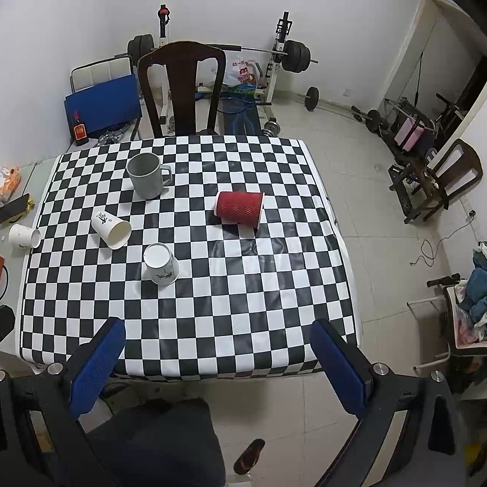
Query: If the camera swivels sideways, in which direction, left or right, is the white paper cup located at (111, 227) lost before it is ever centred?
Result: Right.
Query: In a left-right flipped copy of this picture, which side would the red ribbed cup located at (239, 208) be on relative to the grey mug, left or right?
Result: Left.
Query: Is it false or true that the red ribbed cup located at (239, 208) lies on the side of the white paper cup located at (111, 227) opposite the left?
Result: True.
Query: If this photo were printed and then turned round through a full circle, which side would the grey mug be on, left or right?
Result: Left.
